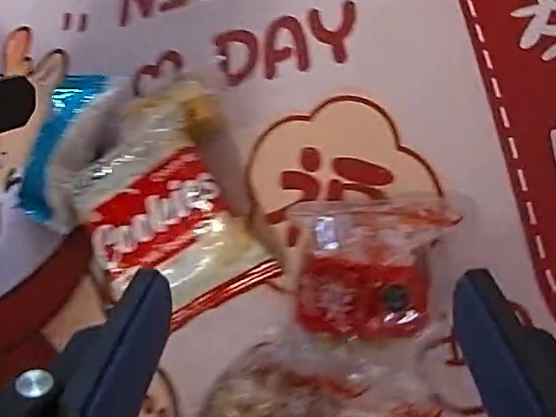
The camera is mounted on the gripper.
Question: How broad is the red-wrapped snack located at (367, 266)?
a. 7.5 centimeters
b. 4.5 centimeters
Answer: b

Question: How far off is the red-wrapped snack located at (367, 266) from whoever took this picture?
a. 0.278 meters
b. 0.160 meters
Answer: b

